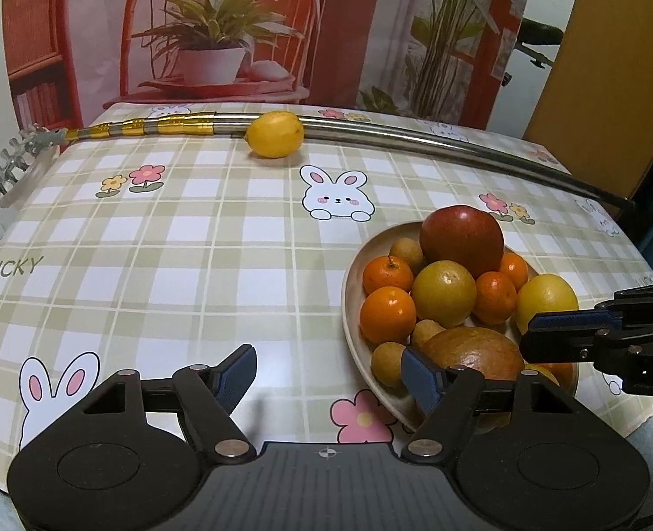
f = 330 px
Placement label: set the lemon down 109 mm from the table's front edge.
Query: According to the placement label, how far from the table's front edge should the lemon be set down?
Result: The lemon should be set down 109 mm from the table's front edge.
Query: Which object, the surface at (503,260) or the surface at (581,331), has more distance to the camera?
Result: Of the surface at (503,260) and the surface at (581,331), the one with the larger depth is the surface at (503,260).
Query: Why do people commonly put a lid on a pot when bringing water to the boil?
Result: A lid traps heat and steam, so the water boils sooner.
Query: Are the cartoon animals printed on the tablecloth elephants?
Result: No, they are rabbits.
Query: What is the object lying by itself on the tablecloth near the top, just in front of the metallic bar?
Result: It is a yellow lemon.
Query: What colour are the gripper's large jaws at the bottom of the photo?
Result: Mostly black.
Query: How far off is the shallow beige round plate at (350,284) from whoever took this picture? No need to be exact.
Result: Seen from the camera, the shallow beige round plate at (350,284) lies at a depth of 8 inches.
